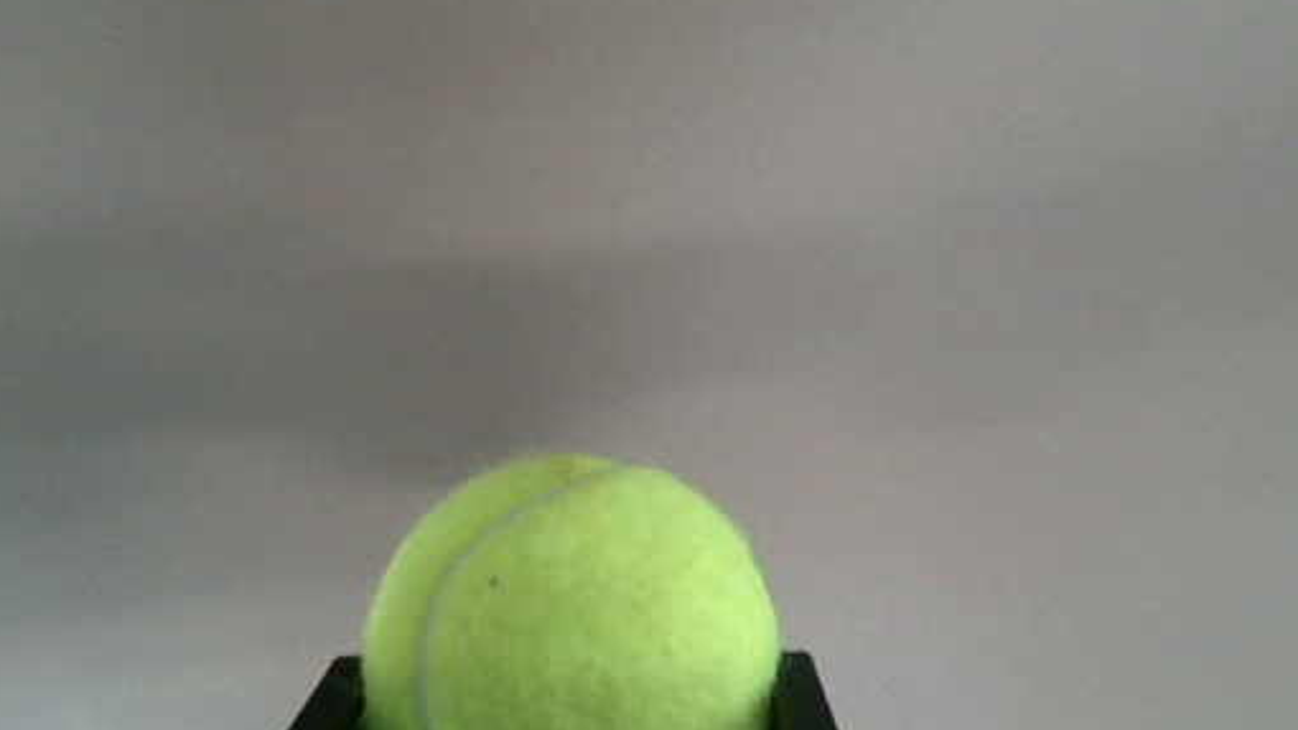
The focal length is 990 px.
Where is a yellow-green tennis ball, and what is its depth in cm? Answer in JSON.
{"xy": [571, 662], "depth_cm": 12.3}
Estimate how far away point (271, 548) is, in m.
0.290
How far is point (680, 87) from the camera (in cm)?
22.4
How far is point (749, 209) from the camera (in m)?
0.240
